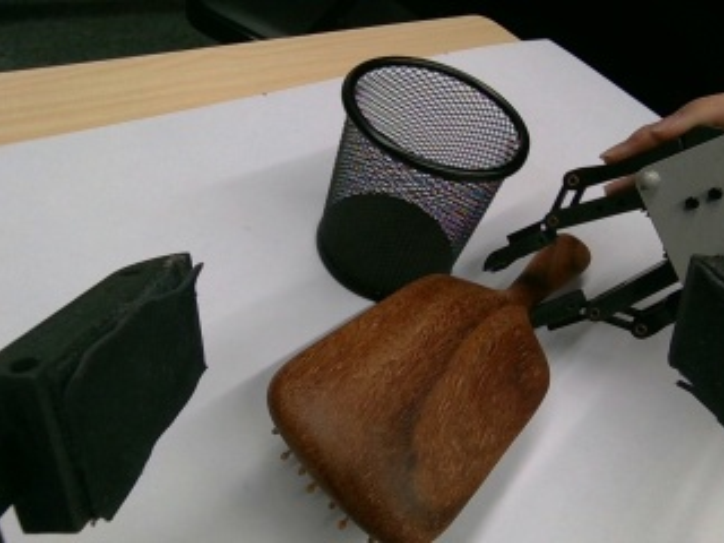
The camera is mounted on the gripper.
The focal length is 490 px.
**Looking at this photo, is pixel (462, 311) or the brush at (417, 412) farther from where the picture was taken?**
pixel (462, 311)

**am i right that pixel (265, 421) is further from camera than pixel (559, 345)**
no

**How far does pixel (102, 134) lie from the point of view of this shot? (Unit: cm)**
30.8 cm

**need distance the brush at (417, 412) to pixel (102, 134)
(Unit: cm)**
25.4 cm

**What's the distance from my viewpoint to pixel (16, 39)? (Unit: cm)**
138.9 cm

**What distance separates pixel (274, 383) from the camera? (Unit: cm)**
18.4 cm

